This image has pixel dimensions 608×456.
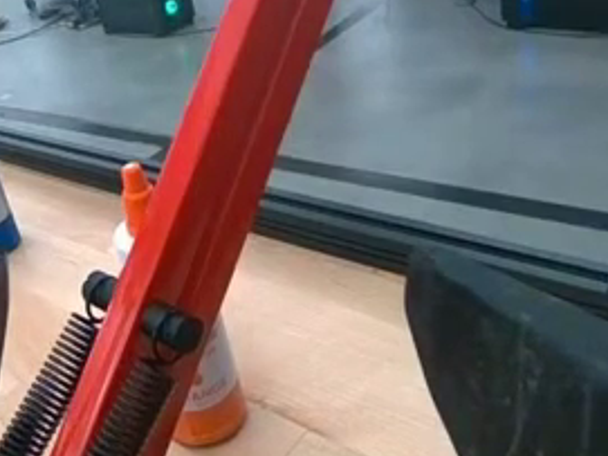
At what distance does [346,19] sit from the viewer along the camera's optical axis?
323.6 cm

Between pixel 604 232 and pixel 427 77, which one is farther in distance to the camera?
pixel 427 77

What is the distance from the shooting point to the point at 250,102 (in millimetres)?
120

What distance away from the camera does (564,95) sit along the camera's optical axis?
2.383m

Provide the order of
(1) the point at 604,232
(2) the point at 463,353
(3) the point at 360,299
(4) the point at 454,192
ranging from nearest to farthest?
(2) the point at 463,353
(3) the point at 360,299
(1) the point at 604,232
(4) the point at 454,192

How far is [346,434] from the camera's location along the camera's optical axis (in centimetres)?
29.2

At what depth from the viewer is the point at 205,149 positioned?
116mm

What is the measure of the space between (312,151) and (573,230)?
792 millimetres

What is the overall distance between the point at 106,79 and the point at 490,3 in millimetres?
1622

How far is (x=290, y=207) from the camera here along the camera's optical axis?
0.401 meters

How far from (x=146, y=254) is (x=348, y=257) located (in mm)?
269

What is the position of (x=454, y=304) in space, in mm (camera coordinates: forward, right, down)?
(99, 18, 9)

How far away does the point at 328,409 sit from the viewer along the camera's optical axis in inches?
11.92

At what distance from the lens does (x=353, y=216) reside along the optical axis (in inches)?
15.32

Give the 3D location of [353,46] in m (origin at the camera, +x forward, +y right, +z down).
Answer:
(2.964, 0.187, -0.728)

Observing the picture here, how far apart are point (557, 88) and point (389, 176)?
67.6 cm

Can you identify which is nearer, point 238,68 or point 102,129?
point 238,68

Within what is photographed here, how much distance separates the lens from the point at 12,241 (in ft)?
1.430

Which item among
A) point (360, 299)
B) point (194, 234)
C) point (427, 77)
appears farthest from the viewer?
point (427, 77)

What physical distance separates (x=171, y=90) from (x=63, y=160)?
242.2 centimetres

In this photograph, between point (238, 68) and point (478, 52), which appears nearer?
point (238, 68)

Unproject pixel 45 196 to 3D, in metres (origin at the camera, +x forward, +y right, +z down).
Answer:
(0.488, -0.180, -0.021)

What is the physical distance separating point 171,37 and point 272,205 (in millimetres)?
3155
